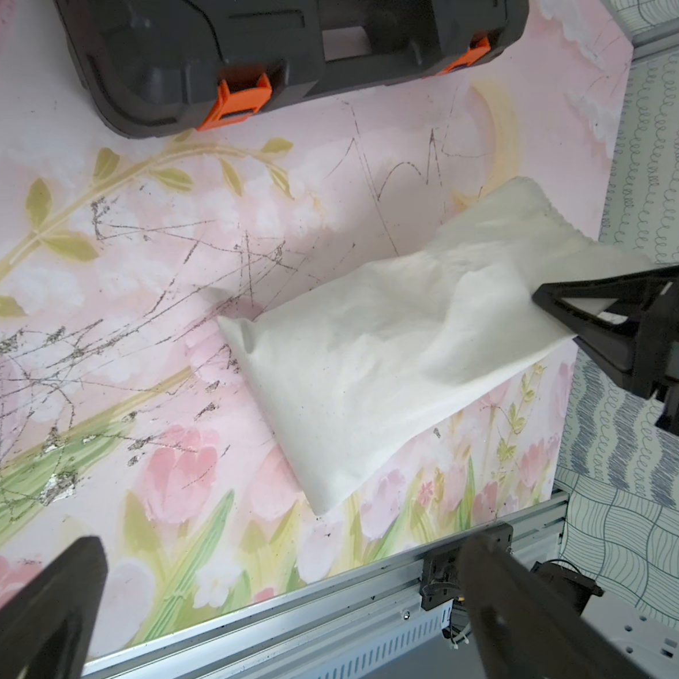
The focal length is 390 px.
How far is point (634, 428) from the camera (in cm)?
64.7
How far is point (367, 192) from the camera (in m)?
0.36
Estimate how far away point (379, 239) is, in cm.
37.7
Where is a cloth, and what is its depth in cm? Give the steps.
Pixel: (379, 352)
Endpoints: (267, 418), (603, 245)
Span in the image = √((603 − 267)² + (418 − 245)²) = 378 px
True span ≈ 28.4 cm
Distance from the camera = focal length × true span ÷ span in the image = 390 × 28.4 ÷ 378 = 29.3 cm
